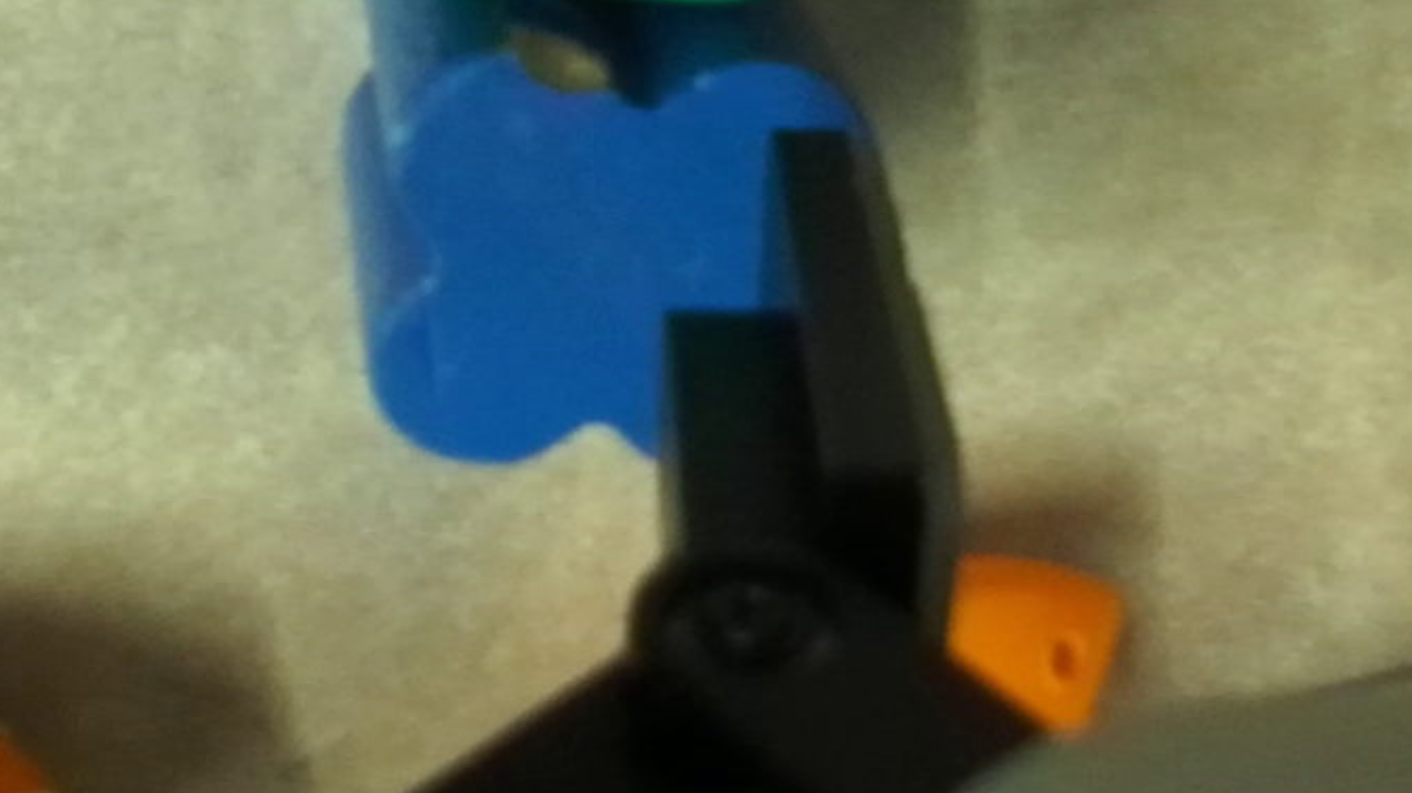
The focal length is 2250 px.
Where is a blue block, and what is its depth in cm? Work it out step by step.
Position in the image: (567, 118)
Edge pixels: (595, 423), (607, 0)
Size in the image = √((607 - 595)² + (423 - 0)²) = 423 px
Real size ≈ 3.3 cm
Depth = focal length · real size / size in the image = 2250 · 3.3 / 423 = 17.6 cm
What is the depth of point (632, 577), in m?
0.24
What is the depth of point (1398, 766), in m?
0.08
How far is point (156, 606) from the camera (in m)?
0.23
